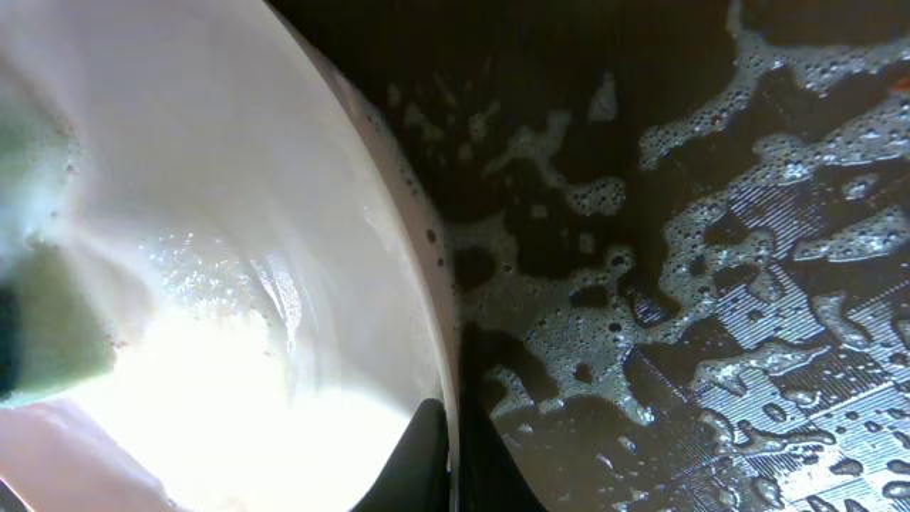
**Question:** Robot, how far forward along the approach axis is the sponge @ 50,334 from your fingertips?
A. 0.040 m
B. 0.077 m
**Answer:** A

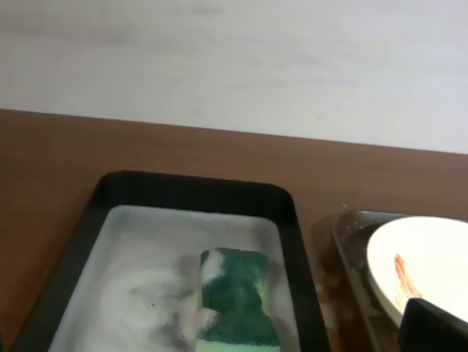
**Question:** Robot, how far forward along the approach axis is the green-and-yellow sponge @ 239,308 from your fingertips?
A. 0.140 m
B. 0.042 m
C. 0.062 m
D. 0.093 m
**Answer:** A

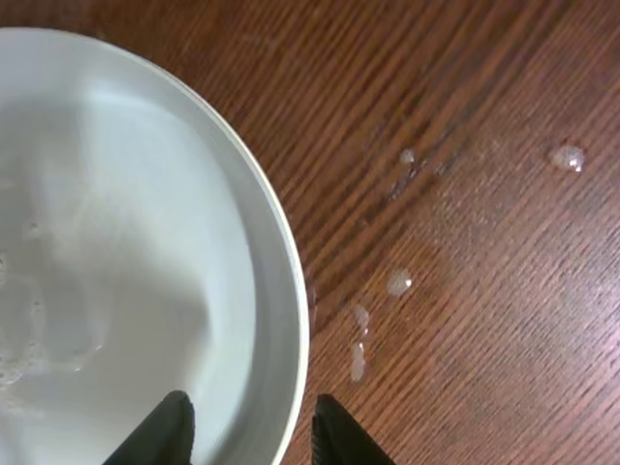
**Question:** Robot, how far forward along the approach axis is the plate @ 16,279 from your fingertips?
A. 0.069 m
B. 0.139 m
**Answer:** A

